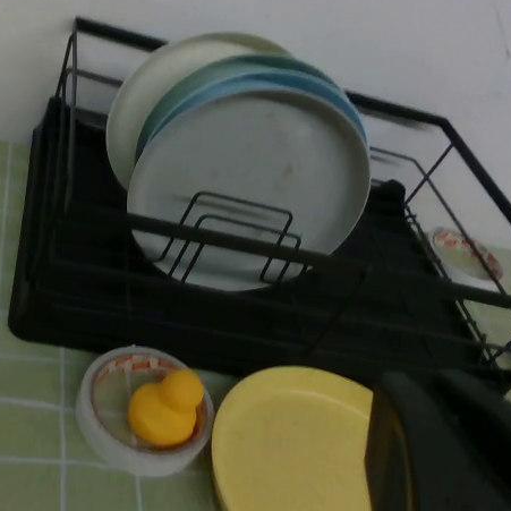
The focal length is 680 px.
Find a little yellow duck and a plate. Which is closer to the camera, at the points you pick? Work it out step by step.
Little yellow duck: at (161, 408), depth ≈ 46.5 cm
Plate: at (290, 425), depth ≈ 52.1 cm
Compare the depths: 46.5 < 52.1
Answer: little yellow duck
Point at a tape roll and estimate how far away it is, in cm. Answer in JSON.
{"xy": [129, 457], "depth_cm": 44.1}
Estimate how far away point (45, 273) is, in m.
0.496
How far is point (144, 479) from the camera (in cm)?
44.9
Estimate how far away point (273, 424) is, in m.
0.516
